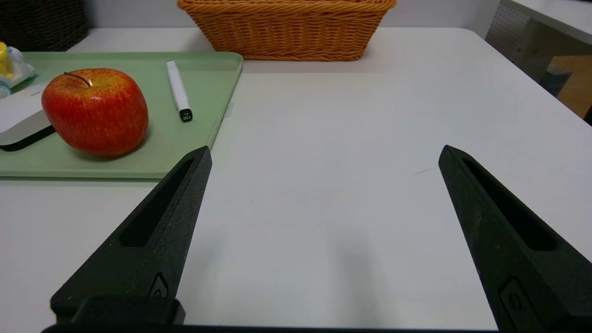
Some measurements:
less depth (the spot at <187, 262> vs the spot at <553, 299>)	The spot at <553, 299>
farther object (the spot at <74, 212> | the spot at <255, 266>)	The spot at <74, 212>
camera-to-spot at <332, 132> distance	31.7 cm
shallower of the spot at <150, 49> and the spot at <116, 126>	The spot at <116, 126>
